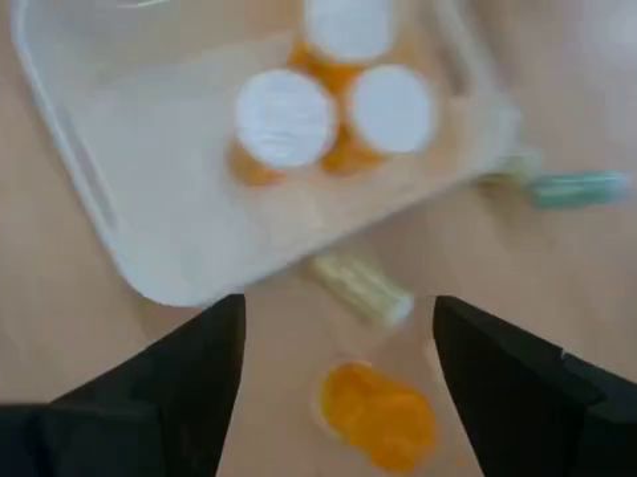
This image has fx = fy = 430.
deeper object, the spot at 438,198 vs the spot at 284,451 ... the spot at 438,198
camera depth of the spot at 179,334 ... 3.1 inches
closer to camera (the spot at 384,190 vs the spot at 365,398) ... the spot at 365,398
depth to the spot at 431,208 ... 11.6 inches
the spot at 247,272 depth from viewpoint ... 9.8 inches
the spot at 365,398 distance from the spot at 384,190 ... 5.2 inches
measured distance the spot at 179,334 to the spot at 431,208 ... 9.5 inches
